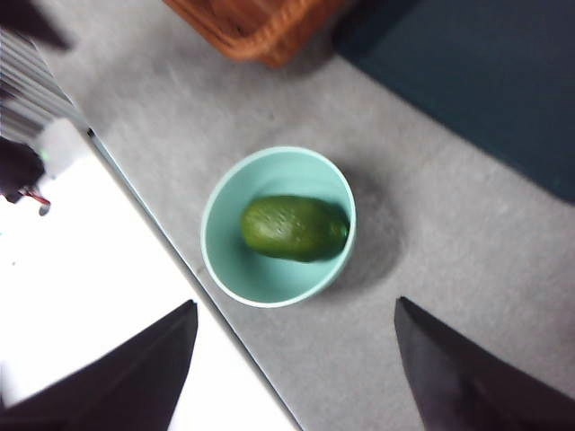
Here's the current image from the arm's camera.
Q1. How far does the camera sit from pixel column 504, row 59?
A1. approximately 0.322 m

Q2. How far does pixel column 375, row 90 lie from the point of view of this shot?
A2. approximately 0.358 m

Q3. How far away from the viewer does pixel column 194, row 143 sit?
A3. approximately 0.416 m

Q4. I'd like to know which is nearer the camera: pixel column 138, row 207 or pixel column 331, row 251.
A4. pixel column 331, row 251

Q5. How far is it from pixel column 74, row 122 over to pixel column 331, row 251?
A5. approximately 0.378 m

